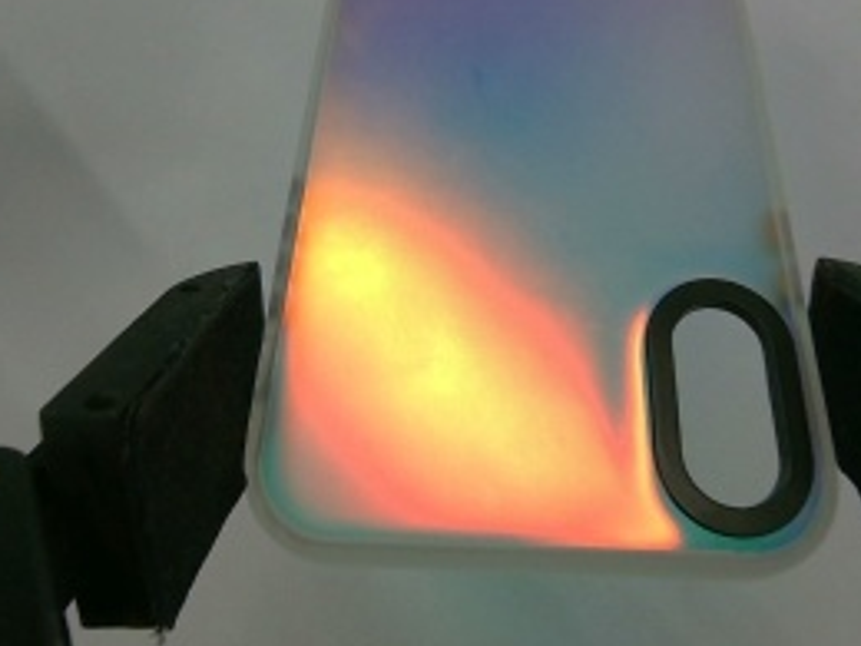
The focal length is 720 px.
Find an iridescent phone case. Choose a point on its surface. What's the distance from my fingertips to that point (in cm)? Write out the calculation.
Where the fingertips would meet: at (528, 299), depth ~ 11.2 cm
Iridescent phone case: at (538, 210), depth ~ 9.6 cm
Ahead = object depth - fingertip depth = 9.6 - 11.2 = -1.6 cm
Right of the fingertips ~ 0.0 cm
Down from the fingertips ~ -1.3 cm
Total distance = sqrt(ahead**2 + right**2 + down**2) = sqrt((-1.6)**2 + 0.0**2 + (-1.3)**2) = 2.1 cm
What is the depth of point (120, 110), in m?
0.23
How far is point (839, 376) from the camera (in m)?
0.09
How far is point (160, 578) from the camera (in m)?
0.07
